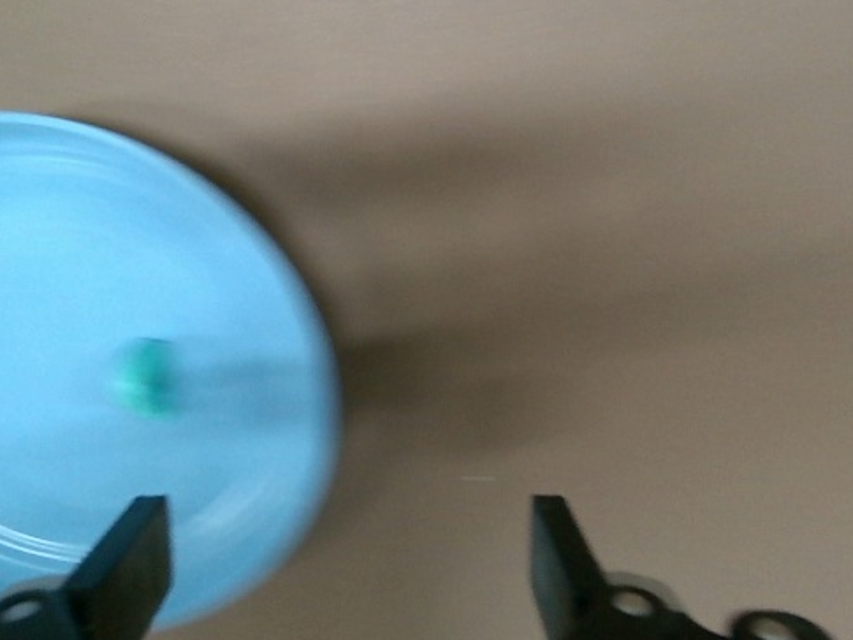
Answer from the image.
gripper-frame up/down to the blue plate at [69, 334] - up by 2.7 centimetres
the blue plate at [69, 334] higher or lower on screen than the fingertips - higher
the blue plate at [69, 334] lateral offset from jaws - left by 10.8 centimetres
